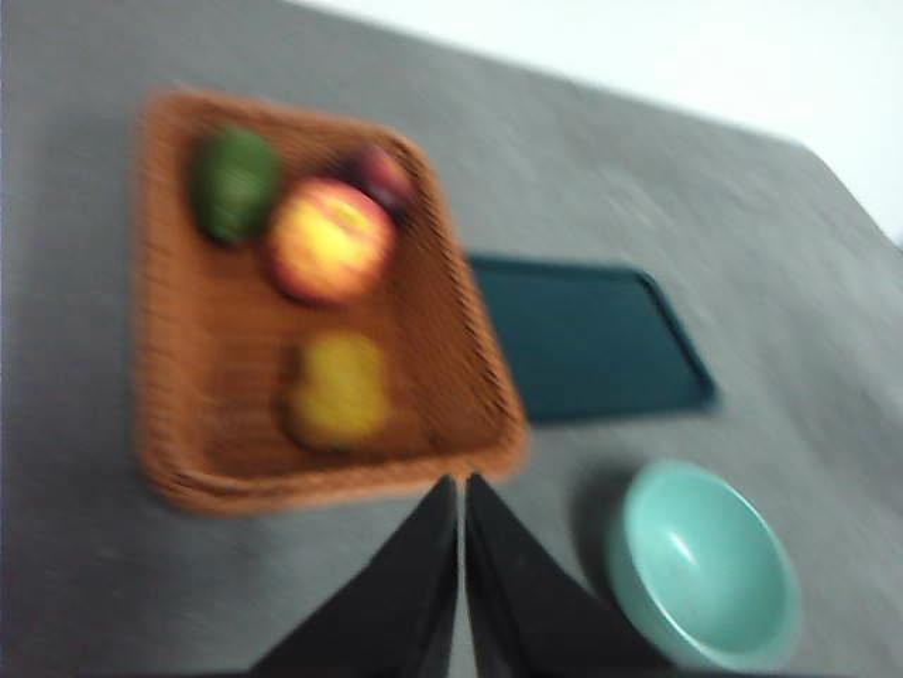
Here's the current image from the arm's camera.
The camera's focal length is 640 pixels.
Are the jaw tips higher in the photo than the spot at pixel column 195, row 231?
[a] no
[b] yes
a
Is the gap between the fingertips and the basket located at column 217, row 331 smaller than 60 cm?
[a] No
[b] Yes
b
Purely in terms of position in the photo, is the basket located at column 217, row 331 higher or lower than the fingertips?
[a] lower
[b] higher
b
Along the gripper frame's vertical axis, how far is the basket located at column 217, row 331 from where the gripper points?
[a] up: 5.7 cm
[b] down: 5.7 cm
b
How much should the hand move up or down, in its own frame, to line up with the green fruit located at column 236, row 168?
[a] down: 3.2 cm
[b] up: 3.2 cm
b
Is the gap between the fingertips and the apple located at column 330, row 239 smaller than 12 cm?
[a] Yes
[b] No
b
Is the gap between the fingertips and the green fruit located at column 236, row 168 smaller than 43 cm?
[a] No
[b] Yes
b
